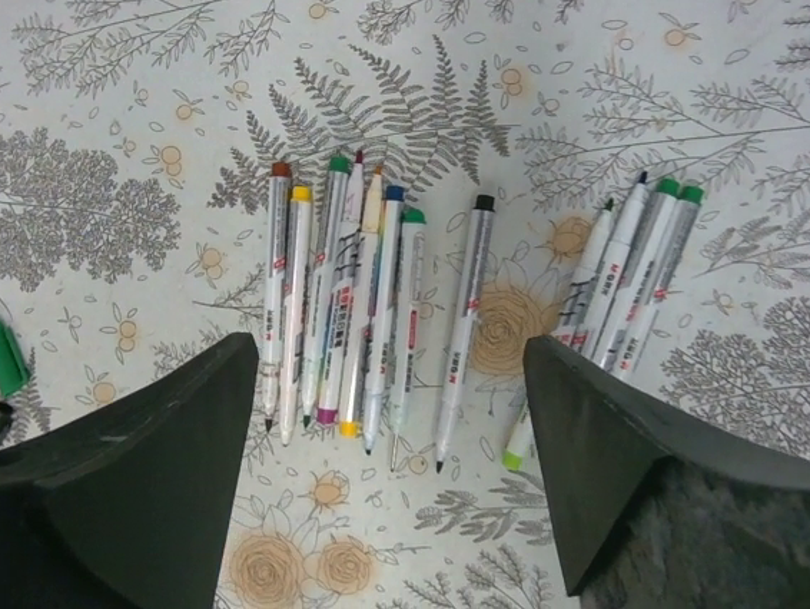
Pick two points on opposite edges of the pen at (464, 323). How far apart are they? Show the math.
Physical span ≈ 13.3 cm
Opposite edges: (442, 469), (484, 195)
Span in the image = √((484 − 442)² + (469 − 195)²) = 277 px
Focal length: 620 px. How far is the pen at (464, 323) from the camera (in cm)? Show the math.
Depth = focal length × physical span ÷ span in the image = 620 × 13.3 ÷ 277 = 29.8 cm
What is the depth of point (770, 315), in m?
0.281
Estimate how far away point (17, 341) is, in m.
0.340
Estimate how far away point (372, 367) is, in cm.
30.0
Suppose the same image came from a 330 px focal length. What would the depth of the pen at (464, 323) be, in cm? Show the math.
Depth = focal length × physical span ÷ span in the image = 330 × 13.3 ÷ 277 = 15.8 cm
